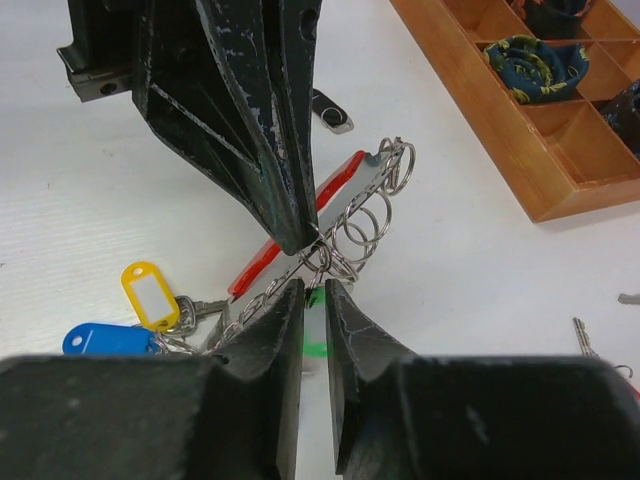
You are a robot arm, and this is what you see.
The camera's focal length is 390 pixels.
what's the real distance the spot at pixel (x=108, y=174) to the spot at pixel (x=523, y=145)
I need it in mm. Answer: 322 millimetres
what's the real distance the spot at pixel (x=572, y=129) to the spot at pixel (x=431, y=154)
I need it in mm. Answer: 148 millimetres
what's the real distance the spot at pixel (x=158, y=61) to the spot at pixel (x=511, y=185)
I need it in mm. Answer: 311 millimetres
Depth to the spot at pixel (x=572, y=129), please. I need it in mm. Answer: 369 millimetres
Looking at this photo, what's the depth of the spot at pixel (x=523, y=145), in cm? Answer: 32.4 centimetres
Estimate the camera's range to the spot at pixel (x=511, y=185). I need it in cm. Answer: 34.2 centimetres
